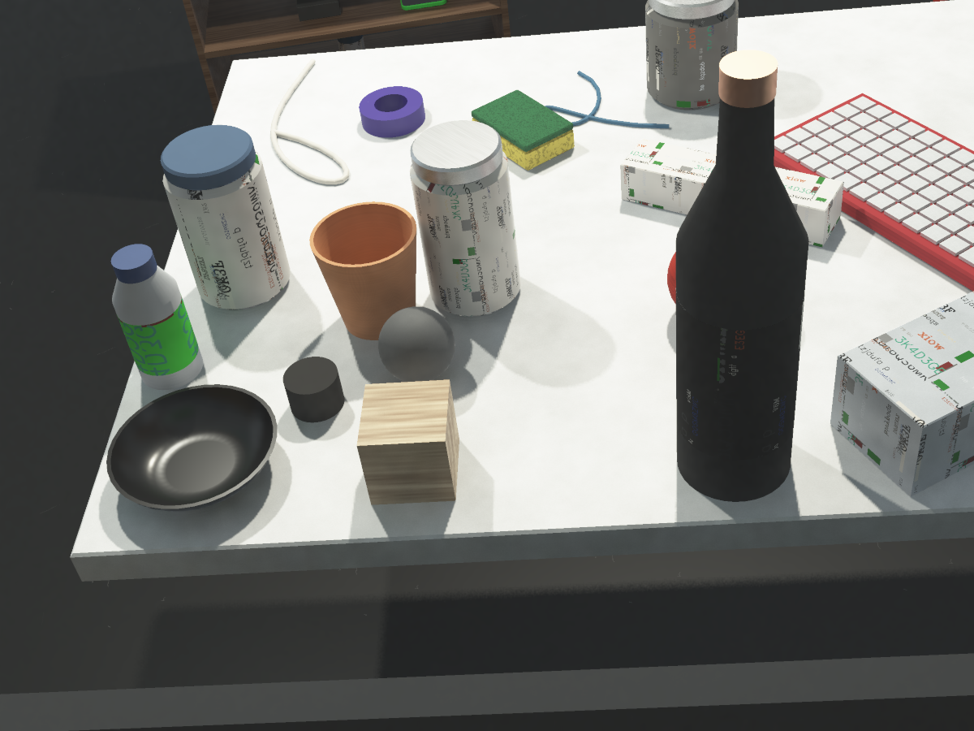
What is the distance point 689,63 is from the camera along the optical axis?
3.812 ft

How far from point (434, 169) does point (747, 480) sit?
1.017 feet

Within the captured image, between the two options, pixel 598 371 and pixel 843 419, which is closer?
pixel 843 419

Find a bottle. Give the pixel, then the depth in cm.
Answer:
(739, 300), 73.2 cm

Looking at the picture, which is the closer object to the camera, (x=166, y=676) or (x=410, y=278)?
(x=410, y=278)

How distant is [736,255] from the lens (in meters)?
0.72

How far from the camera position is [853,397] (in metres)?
0.85

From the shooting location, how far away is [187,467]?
3.009 feet

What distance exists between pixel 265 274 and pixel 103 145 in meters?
1.68

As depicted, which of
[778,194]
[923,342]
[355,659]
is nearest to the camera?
[778,194]

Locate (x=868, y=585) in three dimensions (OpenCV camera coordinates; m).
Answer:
(0.472, 0.272, 1.598)

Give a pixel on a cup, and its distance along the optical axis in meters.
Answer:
[372,282], 0.954 meters

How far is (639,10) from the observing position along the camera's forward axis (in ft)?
8.99

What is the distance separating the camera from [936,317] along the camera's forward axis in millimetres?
863

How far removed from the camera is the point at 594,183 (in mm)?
1129

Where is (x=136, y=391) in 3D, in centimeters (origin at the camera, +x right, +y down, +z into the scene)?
(-26.9, 2.0, 98.9)

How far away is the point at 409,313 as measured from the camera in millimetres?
935

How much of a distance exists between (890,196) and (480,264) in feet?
1.13

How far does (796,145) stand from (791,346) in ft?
1.29
